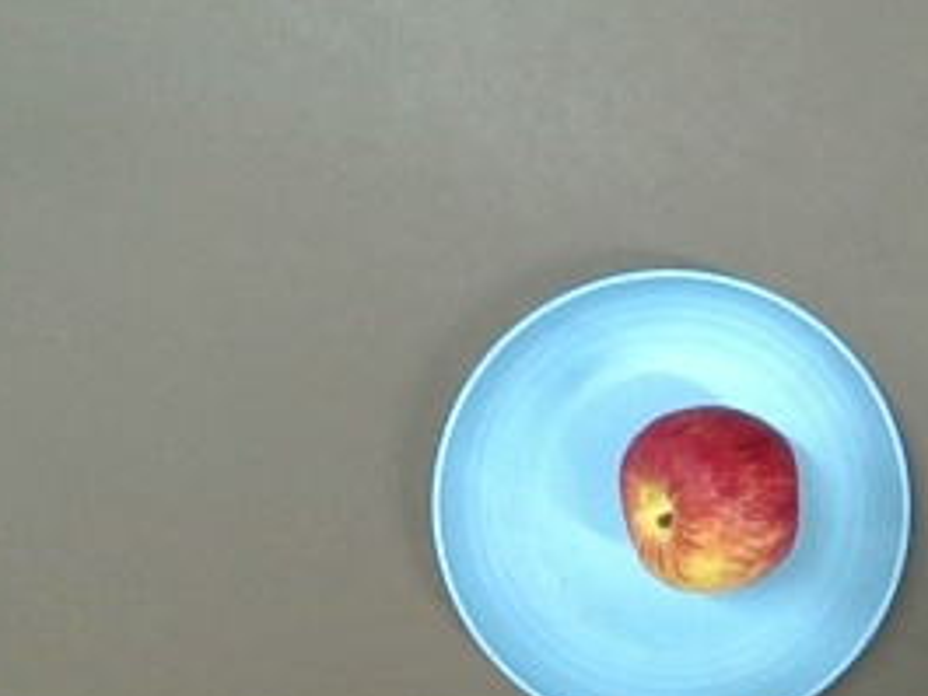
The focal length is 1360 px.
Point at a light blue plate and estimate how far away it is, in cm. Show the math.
Pixel: (639, 659)
Edge pixels: (435, 505), (908, 505)
Size in the image = 908 − 435 = 473 px
Real size ≈ 19.9 cm
Distance = focal length × real size / size in the image = 1360 × 19.9 / 473 = 57.2 cm
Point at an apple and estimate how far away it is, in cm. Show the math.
Pixel: (709, 473)
Edge pixels: (709, 407), (709, 589)
Size in the image = 589 − 407 = 182 px
Real size ≈ 7.0 cm
Distance = focal length × real size / size in the image = 1360 × 7.0 / 182 = 52.3 cm
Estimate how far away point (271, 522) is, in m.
0.61
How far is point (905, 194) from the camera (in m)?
0.58
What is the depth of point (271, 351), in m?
0.60
